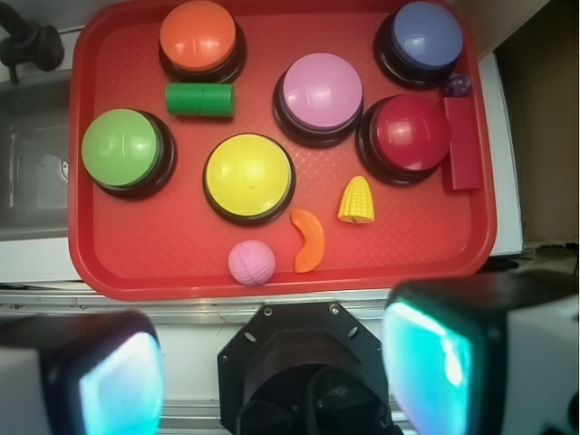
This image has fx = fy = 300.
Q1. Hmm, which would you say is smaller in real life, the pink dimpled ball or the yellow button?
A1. pink dimpled ball

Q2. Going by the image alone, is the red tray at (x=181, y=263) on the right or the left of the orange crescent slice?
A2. left

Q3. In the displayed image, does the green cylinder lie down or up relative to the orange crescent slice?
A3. up

